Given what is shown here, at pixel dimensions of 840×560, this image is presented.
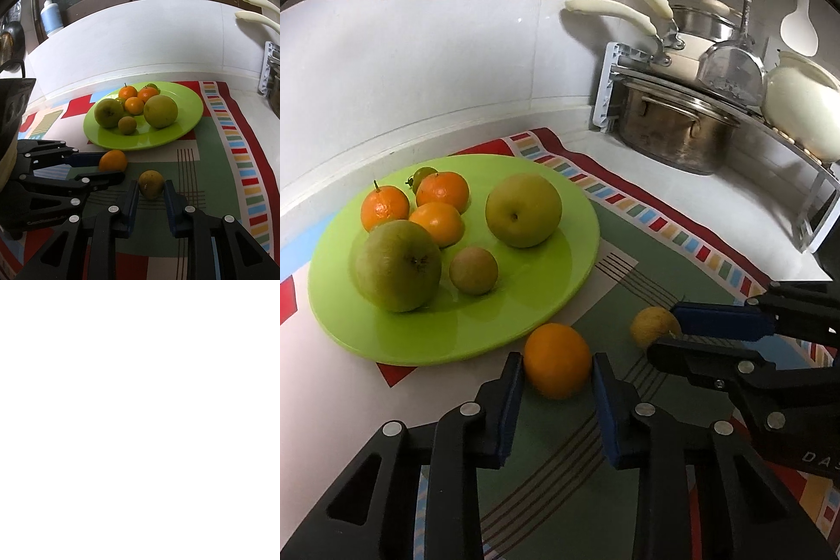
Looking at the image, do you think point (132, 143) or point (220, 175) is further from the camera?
point (132, 143)

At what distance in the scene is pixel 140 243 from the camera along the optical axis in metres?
0.099

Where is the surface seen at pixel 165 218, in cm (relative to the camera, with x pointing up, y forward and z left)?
(-7.7, 11.3, -2.5)

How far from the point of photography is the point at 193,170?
5.72 inches

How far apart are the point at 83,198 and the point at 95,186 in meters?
0.022

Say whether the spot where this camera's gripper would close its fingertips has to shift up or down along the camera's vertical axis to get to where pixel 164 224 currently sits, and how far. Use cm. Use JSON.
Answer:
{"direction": "down", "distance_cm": 3.8}

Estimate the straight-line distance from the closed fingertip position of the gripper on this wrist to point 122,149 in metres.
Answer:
0.062

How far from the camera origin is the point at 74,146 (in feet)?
0.735

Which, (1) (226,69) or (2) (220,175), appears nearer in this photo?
(2) (220,175)

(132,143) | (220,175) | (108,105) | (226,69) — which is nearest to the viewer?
(220,175)

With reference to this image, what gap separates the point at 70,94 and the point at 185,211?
1.428ft

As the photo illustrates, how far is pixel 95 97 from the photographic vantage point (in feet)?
1.122

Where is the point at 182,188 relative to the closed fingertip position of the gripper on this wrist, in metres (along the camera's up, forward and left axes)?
(-0.009, 0.006, -0.034)

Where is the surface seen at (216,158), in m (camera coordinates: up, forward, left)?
(-0.023, 0.148, -0.098)

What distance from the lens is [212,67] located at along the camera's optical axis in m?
0.267

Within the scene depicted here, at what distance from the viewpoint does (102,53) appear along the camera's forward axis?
0.287 metres

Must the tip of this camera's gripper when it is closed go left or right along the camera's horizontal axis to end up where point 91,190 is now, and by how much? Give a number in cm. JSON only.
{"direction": "left", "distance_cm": 5.7}

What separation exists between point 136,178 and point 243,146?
15.8 centimetres

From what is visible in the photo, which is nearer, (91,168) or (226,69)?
(91,168)

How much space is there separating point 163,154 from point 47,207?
0.144 m

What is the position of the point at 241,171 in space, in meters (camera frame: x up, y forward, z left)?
(-0.037, 0.126, -0.126)

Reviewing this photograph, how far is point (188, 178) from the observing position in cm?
13.9

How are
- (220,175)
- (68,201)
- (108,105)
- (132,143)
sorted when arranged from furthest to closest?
1. (108,105)
2. (132,143)
3. (220,175)
4. (68,201)

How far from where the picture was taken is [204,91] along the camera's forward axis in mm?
265

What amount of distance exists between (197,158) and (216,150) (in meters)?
0.031

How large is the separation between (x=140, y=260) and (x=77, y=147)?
0.200 m

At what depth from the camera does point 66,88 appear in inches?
14.47
